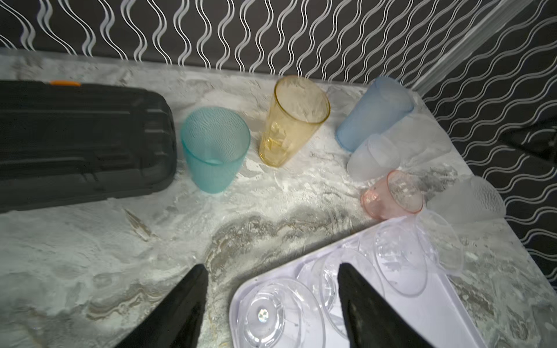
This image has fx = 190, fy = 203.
**Question:** Do you agree or disagree: the gripper isn't to the left of the teal tumbler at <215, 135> in the wrist camera image.
**Answer:** agree

**Question:** Would tapping the black case at <88, 139> from the left move it closer to the middle of the image?
**Answer:** yes

